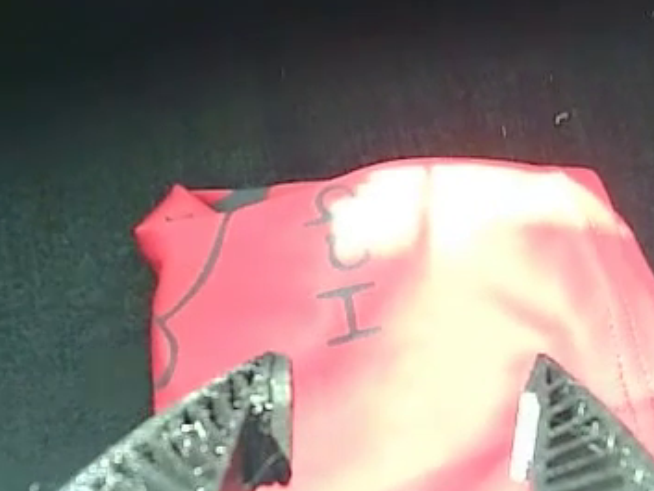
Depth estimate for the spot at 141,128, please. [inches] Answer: 11.8 in
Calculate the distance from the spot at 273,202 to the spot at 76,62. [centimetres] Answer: 10.4 cm
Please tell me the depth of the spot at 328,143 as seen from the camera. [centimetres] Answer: 29.9 cm
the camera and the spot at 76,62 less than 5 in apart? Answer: nope
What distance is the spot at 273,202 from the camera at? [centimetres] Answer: 25.7 cm
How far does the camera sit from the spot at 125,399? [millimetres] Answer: 276 mm
